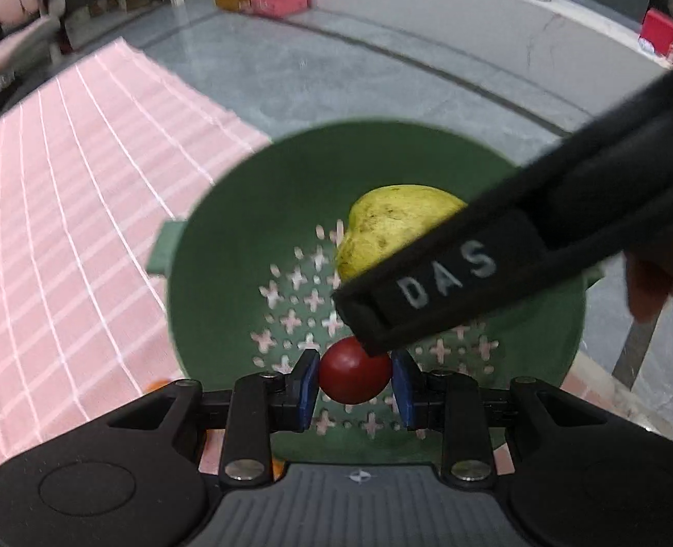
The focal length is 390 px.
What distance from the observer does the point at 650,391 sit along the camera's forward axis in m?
0.538

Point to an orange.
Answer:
[160,383]

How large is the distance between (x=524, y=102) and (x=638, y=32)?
1.932ft

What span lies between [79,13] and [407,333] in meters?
4.241

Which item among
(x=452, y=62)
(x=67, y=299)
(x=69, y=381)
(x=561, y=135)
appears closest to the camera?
(x=69, y=381)

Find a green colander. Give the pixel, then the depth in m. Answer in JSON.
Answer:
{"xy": [213, 251], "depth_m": 0.206}

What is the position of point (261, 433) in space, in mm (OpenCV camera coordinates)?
(-16, 34, 76)

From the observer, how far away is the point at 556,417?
0.079m

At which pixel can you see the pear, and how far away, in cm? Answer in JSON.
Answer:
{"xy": [389, 226], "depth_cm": 13.6}

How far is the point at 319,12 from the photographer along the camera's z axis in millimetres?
1578

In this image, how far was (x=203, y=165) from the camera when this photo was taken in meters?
0.330

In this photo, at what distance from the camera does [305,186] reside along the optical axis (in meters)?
0.236

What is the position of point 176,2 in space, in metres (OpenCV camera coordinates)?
(-1.212, -1.954, 2.101)

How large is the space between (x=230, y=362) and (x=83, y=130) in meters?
0.423

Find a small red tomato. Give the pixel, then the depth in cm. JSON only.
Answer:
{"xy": [352, 378], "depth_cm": 12.9}

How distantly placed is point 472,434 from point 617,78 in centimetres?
130.7

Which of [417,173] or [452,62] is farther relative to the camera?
[452,62]

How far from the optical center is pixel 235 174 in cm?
20.7

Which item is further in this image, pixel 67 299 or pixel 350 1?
pixel 350 1

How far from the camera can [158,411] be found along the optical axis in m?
0.084

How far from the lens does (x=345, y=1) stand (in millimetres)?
1464
